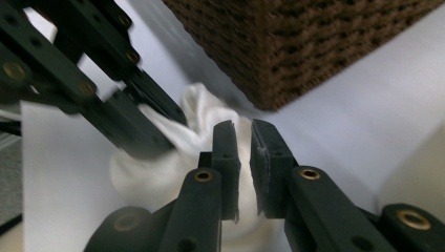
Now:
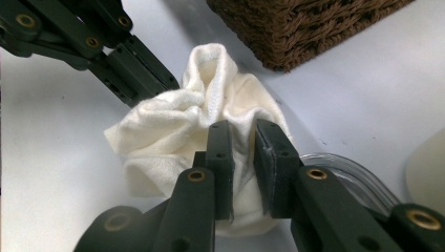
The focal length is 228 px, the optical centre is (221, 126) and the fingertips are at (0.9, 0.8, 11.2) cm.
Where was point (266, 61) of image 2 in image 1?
[256, 103]
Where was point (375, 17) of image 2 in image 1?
[346, 62]
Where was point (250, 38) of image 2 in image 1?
[242, 84]
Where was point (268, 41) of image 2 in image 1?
[256, 88]
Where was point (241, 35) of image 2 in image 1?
[235, 81]
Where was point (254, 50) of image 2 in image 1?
[246, 95]
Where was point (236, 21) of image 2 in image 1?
[230, 69]
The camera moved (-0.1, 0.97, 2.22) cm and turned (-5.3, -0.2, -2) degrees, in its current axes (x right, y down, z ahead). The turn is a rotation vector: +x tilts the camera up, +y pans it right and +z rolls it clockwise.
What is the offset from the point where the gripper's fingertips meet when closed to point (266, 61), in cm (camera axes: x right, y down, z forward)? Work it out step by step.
Match in image 1: (256, 103)
Lens distortion: small
With the camera's turn undone = (256, 103) rotated by (5.3, 0.2, 2) degrees = (258, 83)
Shift in y = 83 - 61 = 22 px
Pixels from centre = 83 - 126 = -43 px
Depth = (focal length * move down - pixels from centre * move ahead) / shift = (228 * 0.97 - (-43) * 2.22) / 22 = (221.16 - (-95.46)) / 22 = 316.62 / 22 = 14.4 cm
Right of the camera = (x - centre x) * depth / focal length = (266 - 221) * 14.4 / 228 = 2.8 cm
Down from the camera = (y - centre y) * depth / focal length = (61 - 126) * 14.4 / 228 = -4.1 cm
From the fingertips = (right, down, depth) - fingertips = (2.8, -4.1, 14.4) - (0.9, 0.8, 11.2) = (1.9, -4.9, 3.2) cm
If I closed now, would that point be between the fingertips? no
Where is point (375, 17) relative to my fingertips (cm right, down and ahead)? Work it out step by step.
Match in image 1: (346, 62)
Lens distortion: small
With the camera's turn undone = (346, 62) rotated by (5.3, 0.2, 2) degrees = (353, 43)
Shift in y = 43 - 17 = 26 px
Pixels from centre = 43 - 126 = -83 px
Depth = (focal length * move down - pixels from centre * move ahead) / shift = (228 * 0.97 - (-83) * 2.22) / 26 = (221.16 - (-184.26)) / 26 = 405.42 / 26 = 15.6 cm
Right of the camera = (x - centre x) * depth / focal length = (375 - 221) * 15.6 / 228 = 10.5 cm
Down from the camera = (y - centre y) * depth / focal length = (17 - 126) * 15.6 / 228 = -7.5 cm
From the fingertips = (right, down, depth) - fingertips = (10.5, -7.5, 15.6) - (0.9, 0.8, 11.2) = (9.6, -8.3, 4.4) cm
If I closed now, would that point be between the fingertips? no
